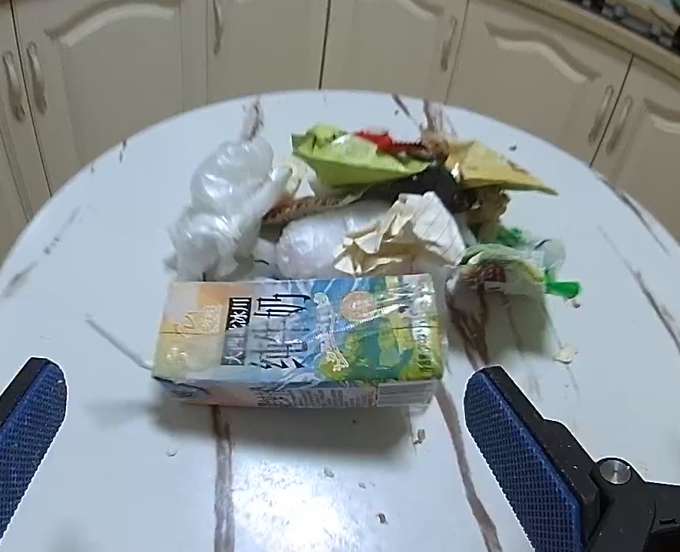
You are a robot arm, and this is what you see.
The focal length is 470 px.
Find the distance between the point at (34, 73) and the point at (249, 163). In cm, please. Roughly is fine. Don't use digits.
Seventy-two centimetres.
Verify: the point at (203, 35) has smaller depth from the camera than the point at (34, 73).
No.
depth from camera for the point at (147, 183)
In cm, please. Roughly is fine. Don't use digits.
Thirty-eight centimetres.
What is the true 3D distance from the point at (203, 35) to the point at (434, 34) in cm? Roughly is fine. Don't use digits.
Fifty-five centimetres.
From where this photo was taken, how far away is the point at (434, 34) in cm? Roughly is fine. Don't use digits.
One hundred seven centimetres.
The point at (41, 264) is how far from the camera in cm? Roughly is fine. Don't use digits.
Thirty centimetres.
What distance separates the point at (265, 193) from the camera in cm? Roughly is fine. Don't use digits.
Thirty centimetres.
